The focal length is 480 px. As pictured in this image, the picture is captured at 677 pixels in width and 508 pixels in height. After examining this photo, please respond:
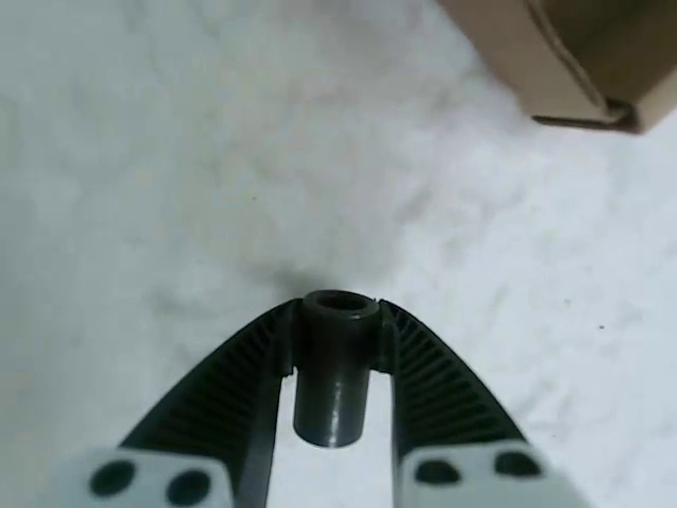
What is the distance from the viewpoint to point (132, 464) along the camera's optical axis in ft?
0.24

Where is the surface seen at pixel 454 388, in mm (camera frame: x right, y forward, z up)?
(22, 96, -27)

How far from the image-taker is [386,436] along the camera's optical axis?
0.500 feet

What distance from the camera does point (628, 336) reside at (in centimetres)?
14.9

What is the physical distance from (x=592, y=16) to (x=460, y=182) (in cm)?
5.3

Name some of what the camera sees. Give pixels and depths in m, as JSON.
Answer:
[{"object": "black sleeve", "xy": [336, 381], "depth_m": 0.118}, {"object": "cardboard box", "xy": [550, 62], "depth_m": 0.090}]

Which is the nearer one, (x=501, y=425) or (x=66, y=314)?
(x=501, y=425)

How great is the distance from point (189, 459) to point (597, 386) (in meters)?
0.13

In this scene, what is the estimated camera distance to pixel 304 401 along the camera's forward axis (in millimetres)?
123

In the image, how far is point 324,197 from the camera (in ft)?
0.43

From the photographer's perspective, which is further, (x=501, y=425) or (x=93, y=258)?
(x=93, y=258)

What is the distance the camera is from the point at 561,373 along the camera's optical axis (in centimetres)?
15.1

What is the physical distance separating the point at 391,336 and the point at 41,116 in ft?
0.34

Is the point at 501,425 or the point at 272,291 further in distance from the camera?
the point at 272,291

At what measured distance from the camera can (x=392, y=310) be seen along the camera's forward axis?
0.12 metres

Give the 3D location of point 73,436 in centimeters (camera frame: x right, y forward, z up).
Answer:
(-8.2, 14.4, -5.5)

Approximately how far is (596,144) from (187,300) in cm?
12.3

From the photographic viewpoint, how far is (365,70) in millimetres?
125
